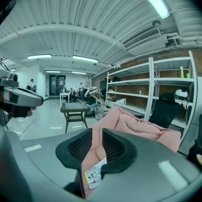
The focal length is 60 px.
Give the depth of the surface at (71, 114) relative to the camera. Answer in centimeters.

152.7

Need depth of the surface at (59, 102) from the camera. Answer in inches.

154.1

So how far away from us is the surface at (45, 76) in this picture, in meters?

3.918

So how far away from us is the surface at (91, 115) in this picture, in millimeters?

2362

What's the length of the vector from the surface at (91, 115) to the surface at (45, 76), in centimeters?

573.1

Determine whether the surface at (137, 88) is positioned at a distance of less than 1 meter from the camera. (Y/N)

N.

